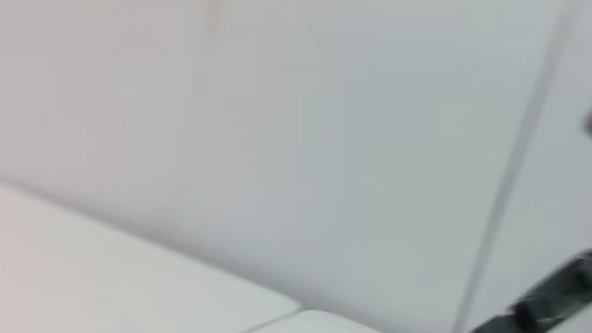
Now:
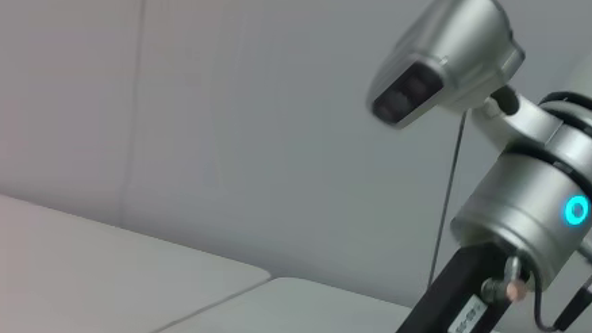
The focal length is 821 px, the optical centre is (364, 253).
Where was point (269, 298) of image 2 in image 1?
[296, 332]
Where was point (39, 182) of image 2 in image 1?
[79, 190]
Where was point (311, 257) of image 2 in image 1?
[340, 293]
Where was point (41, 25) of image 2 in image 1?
[98, 37]
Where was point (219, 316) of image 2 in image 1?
out of view
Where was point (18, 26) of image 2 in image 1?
[75, 36]
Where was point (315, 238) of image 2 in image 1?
[347, 275]
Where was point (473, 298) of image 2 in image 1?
moved
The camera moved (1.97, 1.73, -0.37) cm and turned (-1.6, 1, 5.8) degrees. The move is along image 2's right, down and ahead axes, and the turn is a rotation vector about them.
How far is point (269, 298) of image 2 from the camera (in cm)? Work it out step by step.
Match in image 1: (296, 332)
Lens distortion: small
Without the rotation = (296, 332) rotated by (1.6, -1, -5.8) degrees = (289, 316)
Disparity in x = 289 - 269 = 20 px
Pixels from centre = 289 - 364 = -75 px
Depth = (focal length × move right - pixels from centre × move ahead) / disparity = (821 × 1.97 - (-75) × (-0.37)) / 20 = (1617.37 - 27.75) / 20 = 1589.62 / 20 = 79.5 cm
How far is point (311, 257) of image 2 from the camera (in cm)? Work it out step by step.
Match in image 1: (340, 293)
Lens distortion: small
Without the rotation = (340, 293) rotated by (1.6, -1, -5.8) degrees = (329, 273)
Disparity in x = 329 - 311 = 18 px
Pixels from centre = 329 - 364 = -35 px
Depth = (focal length × move right - pixels from centre × move ahead) / disparity = (821 × 1.97 - (-35) × (-0.37)) / 18 = (1617.37 - 12.95) / 18 = 1604.42 / 18 = 89.1 cm
